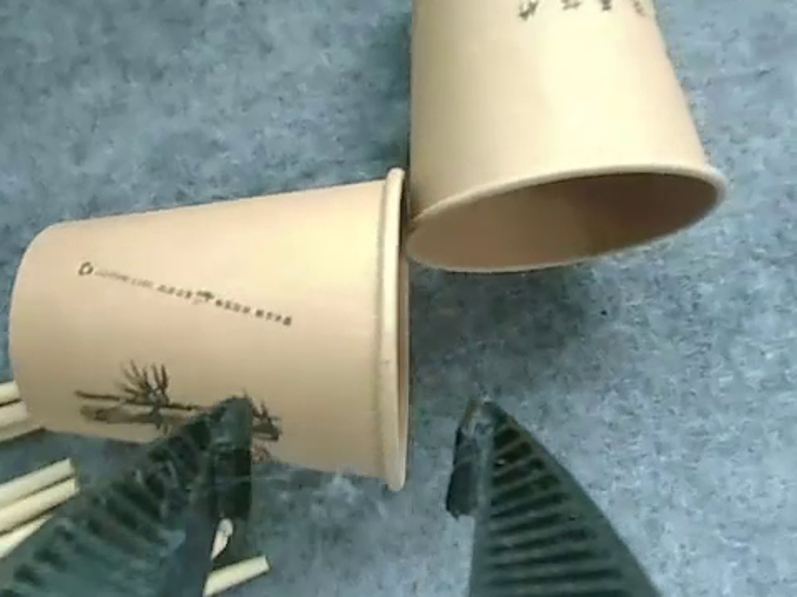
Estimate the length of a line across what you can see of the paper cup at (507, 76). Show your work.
Actual span ≈ 5.8 cm
Opposite edges: (412, 76), (674, 76)
Span in the image = 674 − 412 = 262 px
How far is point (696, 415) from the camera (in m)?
0.213
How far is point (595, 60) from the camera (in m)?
0.156
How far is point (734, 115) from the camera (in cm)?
22.2
